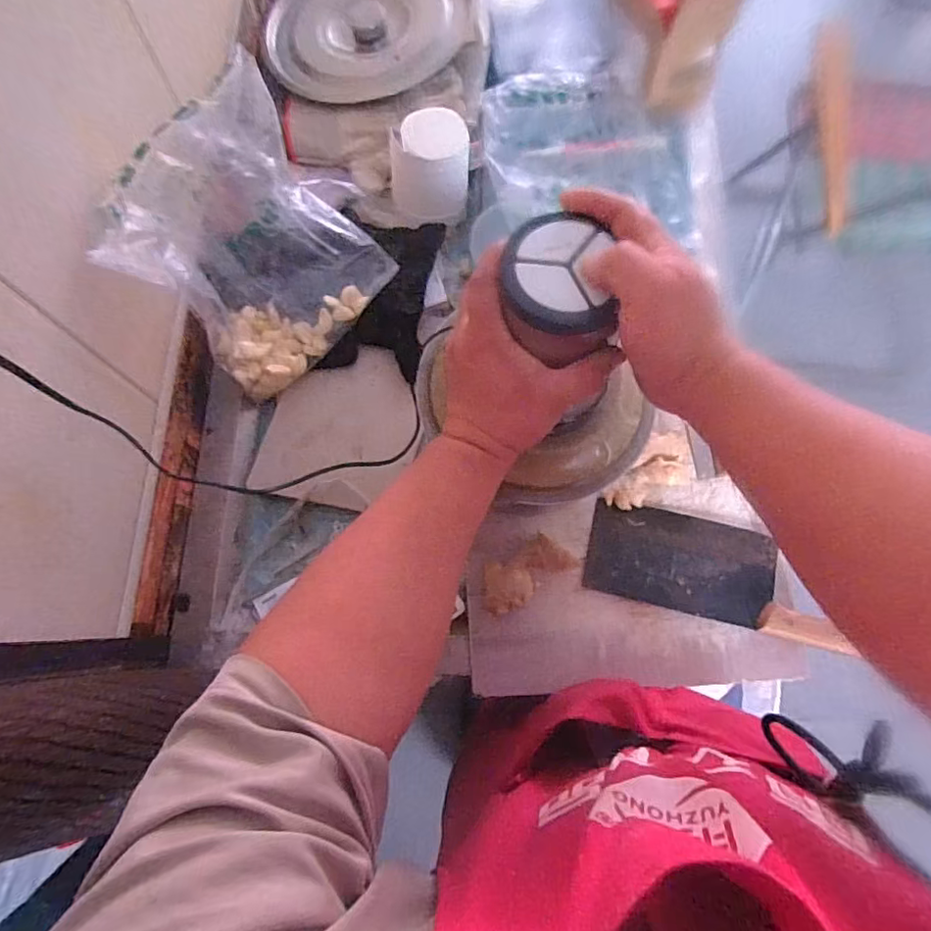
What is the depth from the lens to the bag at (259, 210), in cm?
54.9
